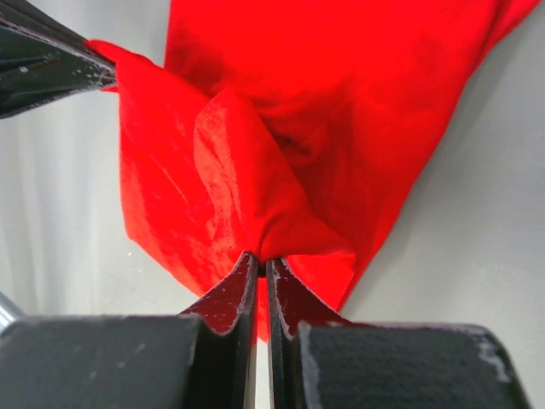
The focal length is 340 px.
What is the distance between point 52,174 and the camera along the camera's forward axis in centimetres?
40.2

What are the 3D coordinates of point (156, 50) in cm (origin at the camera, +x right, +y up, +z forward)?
(-9.4, 12.4, 27.0)

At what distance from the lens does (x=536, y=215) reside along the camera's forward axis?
0.531 ft

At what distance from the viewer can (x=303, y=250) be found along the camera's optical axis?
0.476 ft

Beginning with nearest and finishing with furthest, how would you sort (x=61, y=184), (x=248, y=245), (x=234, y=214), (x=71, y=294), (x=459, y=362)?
1. (x=459, y=362)
2. (x=248, y=245)
3. (x=234, y=214)
4. (x=61, y=184)
5. (x=71, y=294)

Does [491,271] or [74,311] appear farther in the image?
[74,311]

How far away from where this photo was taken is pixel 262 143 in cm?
15.7

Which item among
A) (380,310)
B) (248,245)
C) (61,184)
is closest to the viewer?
(248,245)

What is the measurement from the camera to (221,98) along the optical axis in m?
0.166

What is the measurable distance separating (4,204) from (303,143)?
515 millimetres

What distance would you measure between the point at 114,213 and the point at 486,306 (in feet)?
1.094

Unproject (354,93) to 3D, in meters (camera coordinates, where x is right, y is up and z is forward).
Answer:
(0.046, 0.062, 0.187)

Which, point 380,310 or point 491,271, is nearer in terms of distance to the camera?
point 491,271

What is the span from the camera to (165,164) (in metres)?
0.238

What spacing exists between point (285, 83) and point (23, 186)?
0.427 metres

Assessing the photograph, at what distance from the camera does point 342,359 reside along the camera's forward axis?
3.1 cm

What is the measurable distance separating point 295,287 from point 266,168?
69 millimetres

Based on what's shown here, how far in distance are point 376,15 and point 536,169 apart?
4.35 inches

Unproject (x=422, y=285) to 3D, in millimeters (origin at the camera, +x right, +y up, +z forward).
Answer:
(89, -48, 199)

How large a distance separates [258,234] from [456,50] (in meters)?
0.128

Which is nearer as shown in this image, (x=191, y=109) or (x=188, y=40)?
(x=191, y=109)

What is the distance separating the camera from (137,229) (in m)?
0.284

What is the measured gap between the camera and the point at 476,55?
155mm
